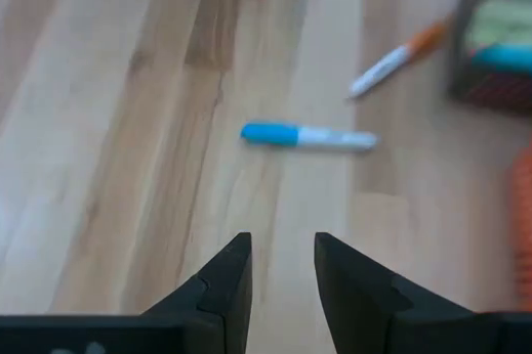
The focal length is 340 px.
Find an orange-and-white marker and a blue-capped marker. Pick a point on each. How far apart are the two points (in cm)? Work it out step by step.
Orange-and-white marker: at (426, 41), depth ≈ 23.5 cm
Blue-capped marker: at (262, 132), depth ≈ 22.0 cm
Offset across the image ≈ 13.5 cm
Depth offset = 23.5 − 22.0 = 1.5 cm
Distance = √(offset across the image² + depth offset²) = √(13.5² + 1.5²) = 13.6 cm
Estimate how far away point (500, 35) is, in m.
0.217
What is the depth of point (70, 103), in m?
0.254
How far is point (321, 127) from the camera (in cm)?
22.8
